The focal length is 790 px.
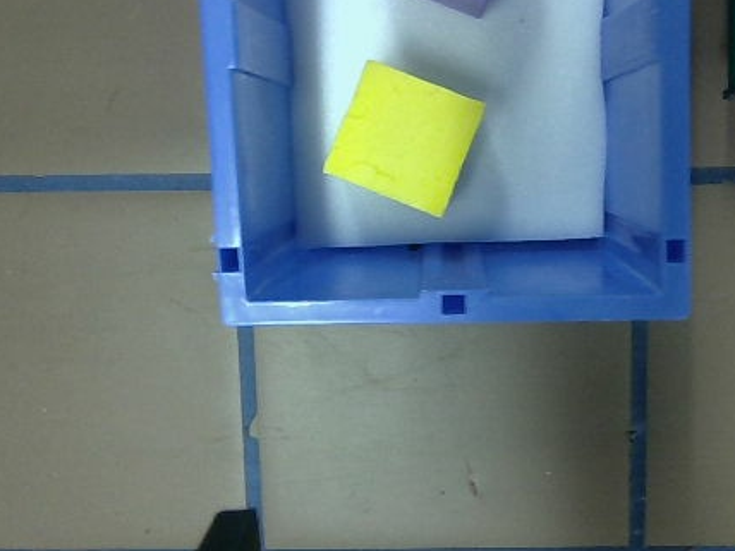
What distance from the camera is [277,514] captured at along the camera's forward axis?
51.2cm

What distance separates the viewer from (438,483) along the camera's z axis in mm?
497

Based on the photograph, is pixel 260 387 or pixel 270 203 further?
pixel 260 387

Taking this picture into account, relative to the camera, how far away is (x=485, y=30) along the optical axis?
41.4 centimetres

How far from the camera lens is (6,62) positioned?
48.0 cm

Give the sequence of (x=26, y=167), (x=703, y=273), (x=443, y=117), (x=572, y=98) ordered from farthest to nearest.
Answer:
(x=26, y=167)
(x=703, y=273)
(x=572, y=98)
(x=443, y=117)

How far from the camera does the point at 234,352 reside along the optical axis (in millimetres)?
496

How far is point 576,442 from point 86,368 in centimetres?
30.4

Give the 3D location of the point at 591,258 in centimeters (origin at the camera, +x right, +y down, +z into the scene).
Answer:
(11.7, -0.9, 40.7)

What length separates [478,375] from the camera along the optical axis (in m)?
0.482

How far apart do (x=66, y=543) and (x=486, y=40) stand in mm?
406

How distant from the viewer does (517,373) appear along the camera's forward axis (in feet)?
1.572

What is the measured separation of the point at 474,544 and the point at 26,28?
0.411 metres

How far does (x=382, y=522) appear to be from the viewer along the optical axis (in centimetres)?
50.6

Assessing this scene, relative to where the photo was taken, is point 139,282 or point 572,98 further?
point 139,282

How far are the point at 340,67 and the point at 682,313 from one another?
8.60 inches

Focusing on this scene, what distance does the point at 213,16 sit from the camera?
12.83 inches

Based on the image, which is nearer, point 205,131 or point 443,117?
point 443,117

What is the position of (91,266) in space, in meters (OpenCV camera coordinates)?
(-0.165, -0.006, 0.497)

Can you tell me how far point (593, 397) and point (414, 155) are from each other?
0.669 feet

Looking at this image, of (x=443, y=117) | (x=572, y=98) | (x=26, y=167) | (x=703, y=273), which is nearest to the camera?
(x=443, y=117)

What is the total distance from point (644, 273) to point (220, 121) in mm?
197

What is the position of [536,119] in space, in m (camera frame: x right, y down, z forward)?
(0.091, -0.084, 0.420)
